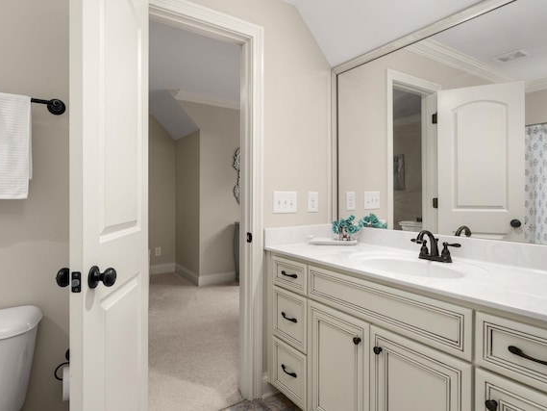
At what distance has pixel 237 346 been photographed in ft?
7.88

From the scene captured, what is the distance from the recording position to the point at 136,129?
3.93ft

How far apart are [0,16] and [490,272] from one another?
2108mm

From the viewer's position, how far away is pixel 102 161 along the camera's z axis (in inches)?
35.3

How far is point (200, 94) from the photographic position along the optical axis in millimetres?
3905

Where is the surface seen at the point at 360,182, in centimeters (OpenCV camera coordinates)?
(56, -15, 202)

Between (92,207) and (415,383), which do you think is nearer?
(92,207)

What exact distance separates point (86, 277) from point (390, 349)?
1045 mm

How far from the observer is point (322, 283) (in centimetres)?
144

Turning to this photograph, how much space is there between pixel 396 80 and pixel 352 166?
561 mm

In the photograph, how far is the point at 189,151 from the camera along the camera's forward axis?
4.33m

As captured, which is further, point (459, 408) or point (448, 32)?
point (448, 32)

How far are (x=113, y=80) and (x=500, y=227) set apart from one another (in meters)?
1.65

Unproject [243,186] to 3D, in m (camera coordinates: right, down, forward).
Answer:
(-0.18, -0.11, 1.82)

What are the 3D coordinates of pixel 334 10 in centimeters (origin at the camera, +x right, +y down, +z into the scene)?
(37, -119, 190)

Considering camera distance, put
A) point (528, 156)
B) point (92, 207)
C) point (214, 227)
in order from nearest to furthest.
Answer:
1. point (92, 207)
2. point (528, 156)
3. point (214, 227)

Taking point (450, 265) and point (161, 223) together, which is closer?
point (450, 265)

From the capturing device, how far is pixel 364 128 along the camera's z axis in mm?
2013

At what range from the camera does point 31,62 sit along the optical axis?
119 centimetres

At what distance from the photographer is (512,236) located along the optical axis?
4.43 ft

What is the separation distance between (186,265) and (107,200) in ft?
12.1

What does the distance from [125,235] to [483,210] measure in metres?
1.54

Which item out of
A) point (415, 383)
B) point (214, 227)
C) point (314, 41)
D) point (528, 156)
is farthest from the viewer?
point (214, 227)
